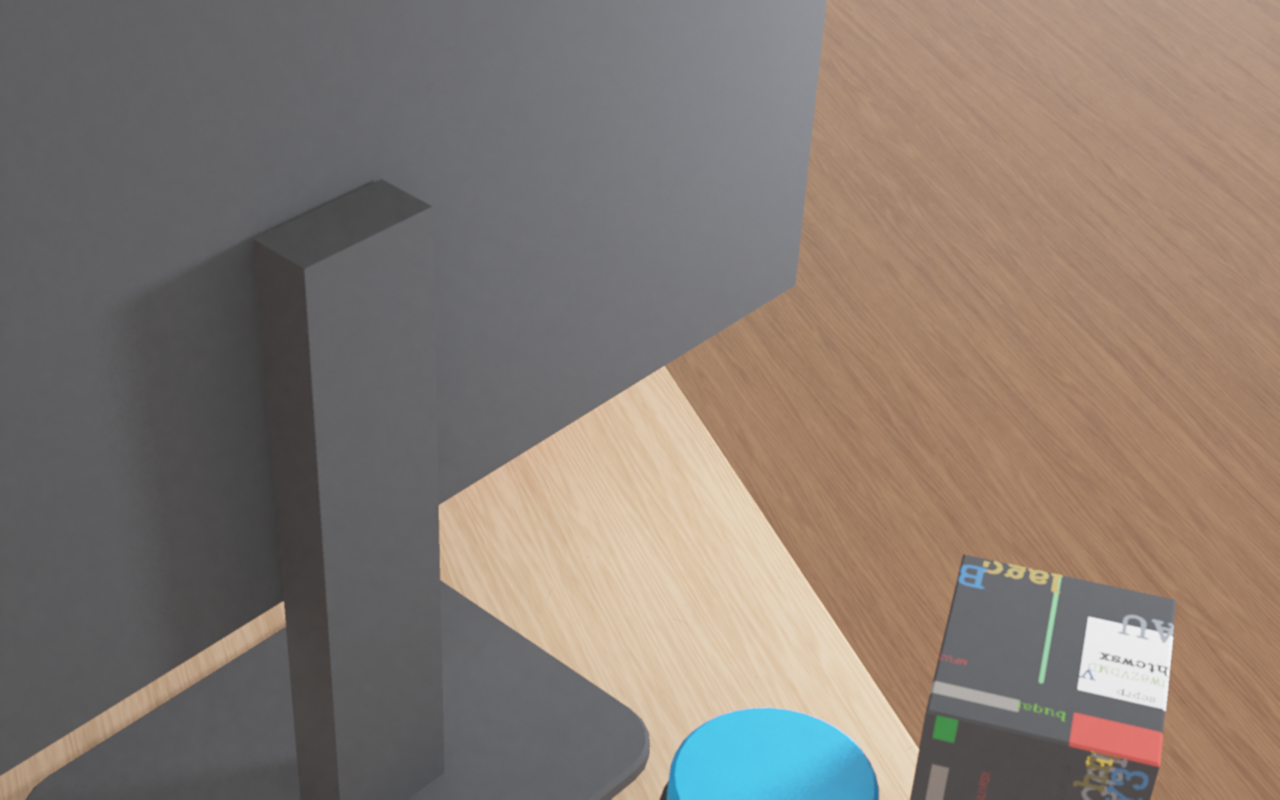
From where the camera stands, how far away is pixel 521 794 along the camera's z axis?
2.636 feet

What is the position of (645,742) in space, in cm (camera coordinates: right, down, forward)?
(0.2, 14.4, 83.0)

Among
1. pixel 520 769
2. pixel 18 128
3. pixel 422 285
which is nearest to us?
pixel 18 128

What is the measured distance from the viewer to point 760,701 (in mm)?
866

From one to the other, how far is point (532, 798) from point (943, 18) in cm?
284.3

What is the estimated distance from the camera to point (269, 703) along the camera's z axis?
0.84 metres

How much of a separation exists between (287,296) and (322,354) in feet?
0.08

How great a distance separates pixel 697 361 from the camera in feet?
8.47

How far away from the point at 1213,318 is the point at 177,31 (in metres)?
2.34

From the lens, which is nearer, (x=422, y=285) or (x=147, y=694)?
(x=422, y=285)

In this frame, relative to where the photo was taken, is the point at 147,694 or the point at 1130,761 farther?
the point at 147,694

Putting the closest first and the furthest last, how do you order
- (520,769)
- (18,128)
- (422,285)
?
(18,128) < (422,285) < (520,769)

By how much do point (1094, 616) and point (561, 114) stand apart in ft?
0.87

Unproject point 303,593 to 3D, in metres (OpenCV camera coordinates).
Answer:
(-0.121, 0.070, 0.710)

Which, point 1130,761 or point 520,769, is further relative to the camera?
point 520,769

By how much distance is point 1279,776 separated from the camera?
2.03 metres

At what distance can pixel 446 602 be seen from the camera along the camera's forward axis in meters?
0.89

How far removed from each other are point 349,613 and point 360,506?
0.05 metres

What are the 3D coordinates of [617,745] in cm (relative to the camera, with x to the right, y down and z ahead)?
(-0.9, 14.5, 82.8)

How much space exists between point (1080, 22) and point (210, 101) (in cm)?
306.9

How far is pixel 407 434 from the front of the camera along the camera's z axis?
0.69m

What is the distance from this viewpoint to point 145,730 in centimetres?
82.3

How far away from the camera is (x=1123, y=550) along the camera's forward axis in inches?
90.91
